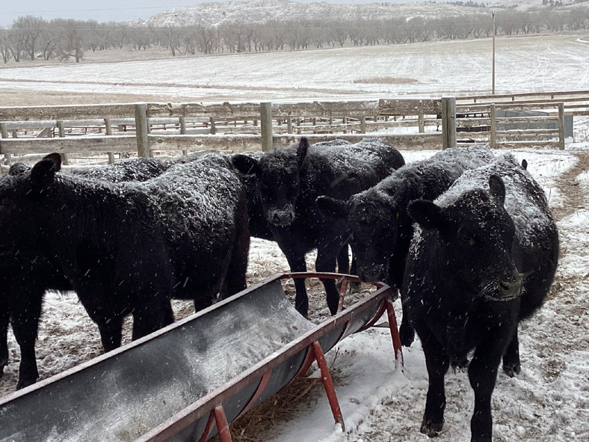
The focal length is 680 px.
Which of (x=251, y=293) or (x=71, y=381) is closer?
(x=71, y=381)

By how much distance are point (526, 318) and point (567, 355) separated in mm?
798

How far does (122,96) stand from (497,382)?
47.6m

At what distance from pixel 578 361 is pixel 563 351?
19cm

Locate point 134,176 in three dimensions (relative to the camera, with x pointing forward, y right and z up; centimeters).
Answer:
(639, -149, 42)

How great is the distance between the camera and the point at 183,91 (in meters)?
55.0

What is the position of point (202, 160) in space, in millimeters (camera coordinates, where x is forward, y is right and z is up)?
(6017, -805, 534)

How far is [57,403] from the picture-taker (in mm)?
3427

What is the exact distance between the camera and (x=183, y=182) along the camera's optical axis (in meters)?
5.33

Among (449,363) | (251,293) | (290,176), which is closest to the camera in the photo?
(449,363)

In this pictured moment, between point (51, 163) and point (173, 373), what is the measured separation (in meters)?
1.57

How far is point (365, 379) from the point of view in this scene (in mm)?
4765

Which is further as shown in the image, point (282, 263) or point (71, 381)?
point (282, 263)

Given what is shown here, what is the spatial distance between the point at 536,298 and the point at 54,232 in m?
3.19

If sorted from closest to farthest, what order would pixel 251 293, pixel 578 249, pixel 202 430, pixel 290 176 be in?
pixel 202 430
pixel 251 293
pixel 290 176
pixel 578 249

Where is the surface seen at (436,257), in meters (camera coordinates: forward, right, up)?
(3.83, 0.81, -0.21)

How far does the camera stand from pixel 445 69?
229ft

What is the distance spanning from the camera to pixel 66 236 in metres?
4.58

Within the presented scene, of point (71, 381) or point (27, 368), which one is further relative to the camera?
point (27, 368)

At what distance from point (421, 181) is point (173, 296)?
2.09 meters

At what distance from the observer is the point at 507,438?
3.91 meters

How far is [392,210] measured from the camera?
4.69 meters

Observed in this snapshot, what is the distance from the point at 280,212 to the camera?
5.74 meters
